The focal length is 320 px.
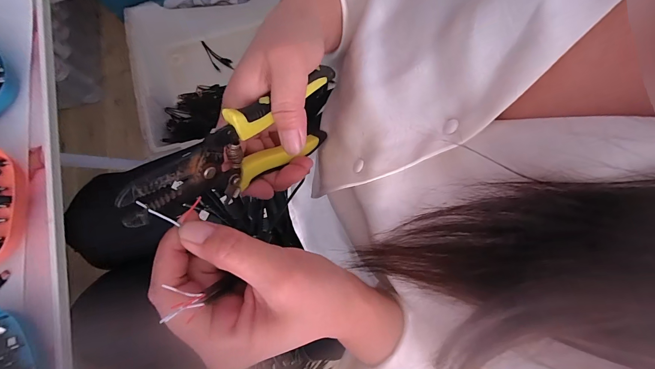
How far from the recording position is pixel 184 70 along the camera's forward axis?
38.01 inches

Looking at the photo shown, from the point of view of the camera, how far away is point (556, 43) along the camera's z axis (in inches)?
6.00

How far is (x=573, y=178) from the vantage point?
0.488 ft

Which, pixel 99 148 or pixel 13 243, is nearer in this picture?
pixel 13 243

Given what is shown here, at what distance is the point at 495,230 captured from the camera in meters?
0.17

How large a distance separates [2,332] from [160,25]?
78.6cm

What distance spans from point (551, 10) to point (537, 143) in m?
0.06

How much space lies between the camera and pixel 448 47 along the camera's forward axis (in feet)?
0.65

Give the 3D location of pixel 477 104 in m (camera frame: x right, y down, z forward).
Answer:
(0.089, -0.047, 0.189)

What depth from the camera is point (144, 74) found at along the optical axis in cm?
88.2

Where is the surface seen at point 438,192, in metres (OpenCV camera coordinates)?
(0.070, 0.005, 0.202)

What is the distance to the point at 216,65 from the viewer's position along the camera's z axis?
3.068 ft

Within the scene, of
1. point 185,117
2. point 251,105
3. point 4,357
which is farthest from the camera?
point 185,117

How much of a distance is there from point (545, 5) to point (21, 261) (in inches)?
19.62

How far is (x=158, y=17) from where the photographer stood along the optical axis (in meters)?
0.83

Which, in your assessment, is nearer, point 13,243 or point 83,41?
point 13,243

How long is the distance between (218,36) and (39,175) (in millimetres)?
728

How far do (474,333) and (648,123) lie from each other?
0.414ft

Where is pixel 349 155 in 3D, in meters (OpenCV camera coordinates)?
(0.018, -0.023, 0.254)

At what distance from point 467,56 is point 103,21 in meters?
1.18

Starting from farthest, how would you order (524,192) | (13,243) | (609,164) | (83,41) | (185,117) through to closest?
1. (83,41)
2. (185,117)
3. (13,243)
4. (524,192)
5. (609,164)

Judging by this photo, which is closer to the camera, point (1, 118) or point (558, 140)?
point (558, 140)

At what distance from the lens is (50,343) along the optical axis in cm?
32.5
